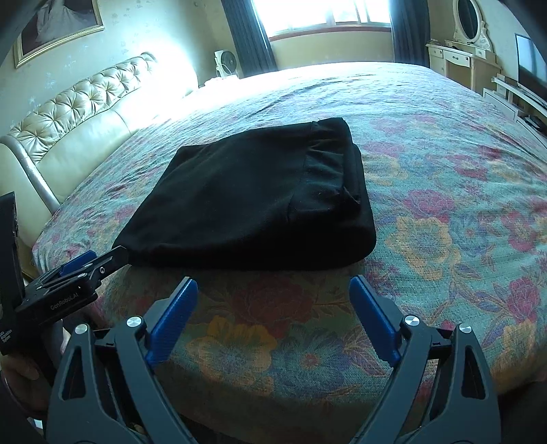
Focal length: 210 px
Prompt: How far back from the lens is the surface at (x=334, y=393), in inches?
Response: 4.1in

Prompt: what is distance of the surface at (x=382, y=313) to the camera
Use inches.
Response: 2.9in

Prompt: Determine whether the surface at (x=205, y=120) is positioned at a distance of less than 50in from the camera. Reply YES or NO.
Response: YES

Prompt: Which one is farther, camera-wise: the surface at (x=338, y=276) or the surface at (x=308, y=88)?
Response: the surface at (x=308, y=88)

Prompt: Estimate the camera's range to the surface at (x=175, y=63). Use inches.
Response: 55.1in

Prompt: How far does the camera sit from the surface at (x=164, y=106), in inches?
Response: 52.2in

